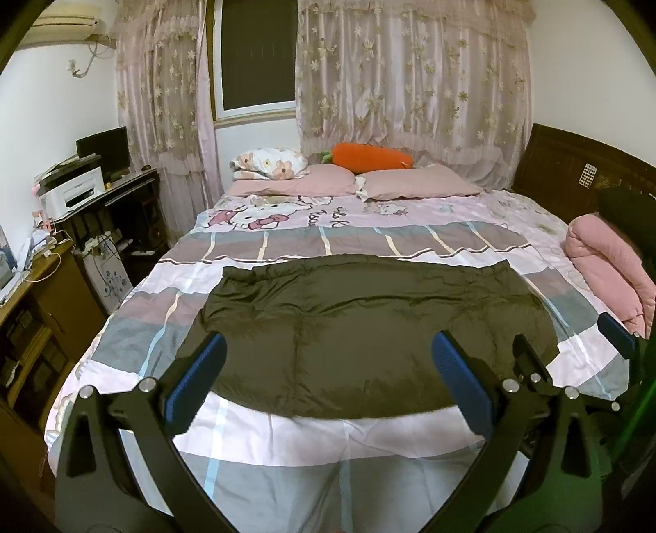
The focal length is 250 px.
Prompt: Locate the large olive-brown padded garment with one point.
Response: (369, 328)

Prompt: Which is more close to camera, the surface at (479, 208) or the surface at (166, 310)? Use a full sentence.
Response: Depth-wise, of the surface at (479, 208) and the surface at (166, 310), the nearer is the surface at (166, 310).

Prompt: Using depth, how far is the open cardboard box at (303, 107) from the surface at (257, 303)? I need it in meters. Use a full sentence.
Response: I can't spot any open cardboard box.

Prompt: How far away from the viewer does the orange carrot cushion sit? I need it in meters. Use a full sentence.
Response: The estimated depth of the orange carrot cushion from the camera is 1.364 meters.

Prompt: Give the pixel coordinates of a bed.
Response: (287, 443)

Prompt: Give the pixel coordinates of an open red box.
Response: I don't see an open red box.

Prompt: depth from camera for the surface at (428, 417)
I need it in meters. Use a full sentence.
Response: The camera is separated from the surface at (428, 417) by 0.319 meters.

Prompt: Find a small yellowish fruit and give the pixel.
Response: No small yellowish fruit in view, so I can't say.

